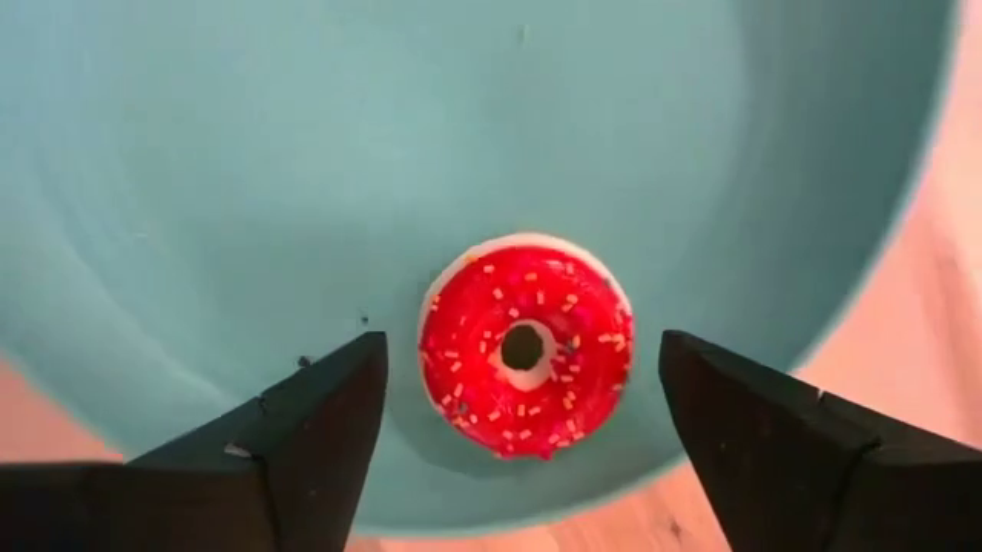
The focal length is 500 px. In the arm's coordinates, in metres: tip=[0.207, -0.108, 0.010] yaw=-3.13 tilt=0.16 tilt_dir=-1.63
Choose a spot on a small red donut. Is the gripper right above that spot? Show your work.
Small red donut: pixel (525, 365)
Where the gripper would land: (536, 357)
Error right in the picture ≈ -0.002 m
Error up in the picture ≈ -0.003 m
Picture right, in the arm's axes = (cos(yaw), sin(yaw)) = (cos(-3.13), sin(-3.13)) = (-1.000, -0.012)
Picture up, in the arm's axes = (-sin(yaw), cos(yaw)) = (0.012, -1.000)
Move = error right × picture right + error up × picture up = -0.002 × (-1.000, -0.012) + (-0.003) × (0.012, -1.000) = (0.002, 0.003) m
New position = tip + move = (0.207, -0.108) + (0.002, 0.003) = (0.209, -0.105) m
Length of the move = √(0.002² + 0.003²) = 0.004 m
Lined up (within 0.02 m)? 0.004 < 0.02, so yes
